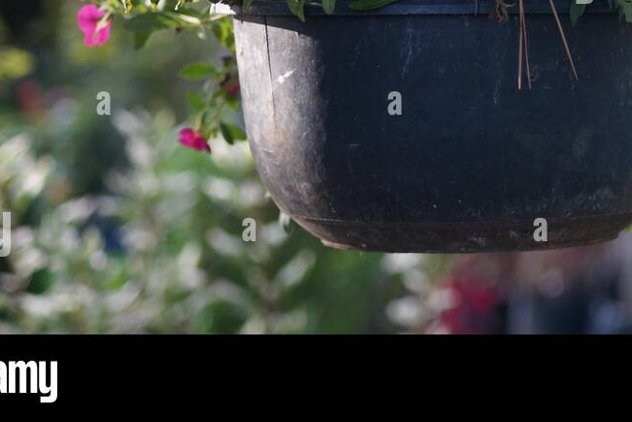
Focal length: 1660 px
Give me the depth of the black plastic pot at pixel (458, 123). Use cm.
90.5 cm
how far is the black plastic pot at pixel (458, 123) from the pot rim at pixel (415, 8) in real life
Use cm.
6.7 cm
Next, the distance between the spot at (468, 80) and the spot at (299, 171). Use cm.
11.7 cm
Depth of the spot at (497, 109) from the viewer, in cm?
90.7 cm
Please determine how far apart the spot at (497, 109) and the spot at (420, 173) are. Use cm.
5.5 cm
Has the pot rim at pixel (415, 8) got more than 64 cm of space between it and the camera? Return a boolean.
True
